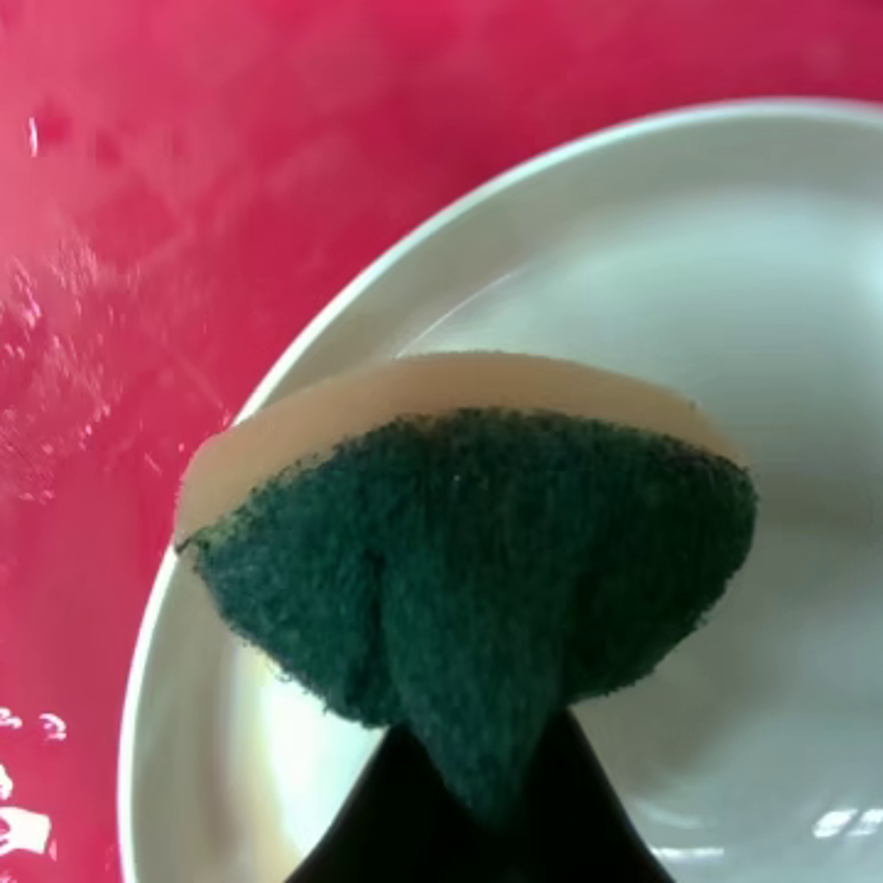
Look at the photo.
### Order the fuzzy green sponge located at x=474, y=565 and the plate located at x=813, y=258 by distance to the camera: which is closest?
The fuzzy green sponge

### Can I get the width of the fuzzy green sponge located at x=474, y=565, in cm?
3.9 centimeters

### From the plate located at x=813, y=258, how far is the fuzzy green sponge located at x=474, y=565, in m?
0.087 meters

